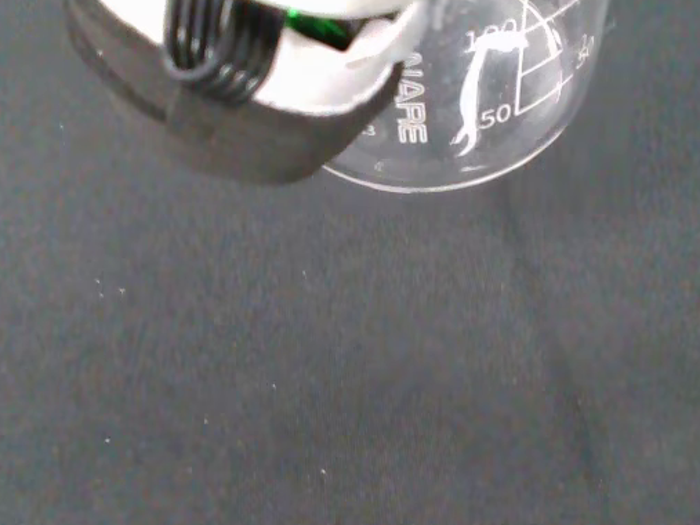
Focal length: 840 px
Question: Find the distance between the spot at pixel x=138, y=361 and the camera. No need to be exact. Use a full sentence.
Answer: The scene depth at the spot at pixel x=138, y=361 is 21 cm.

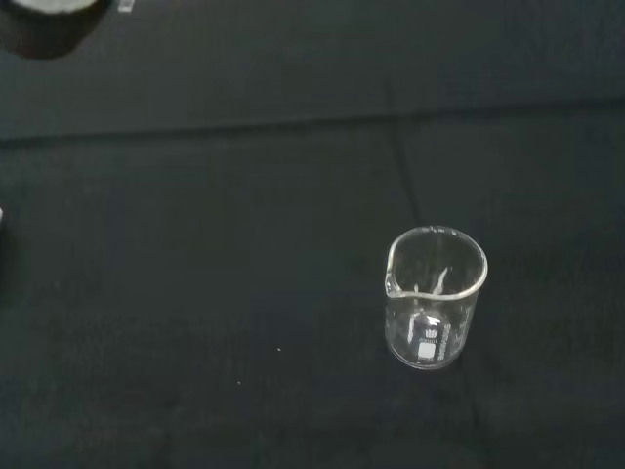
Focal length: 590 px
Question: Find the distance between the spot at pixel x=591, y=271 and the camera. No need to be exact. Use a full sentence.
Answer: The scene depth at the spot at pixel x=591, y=271 is 52 cm.

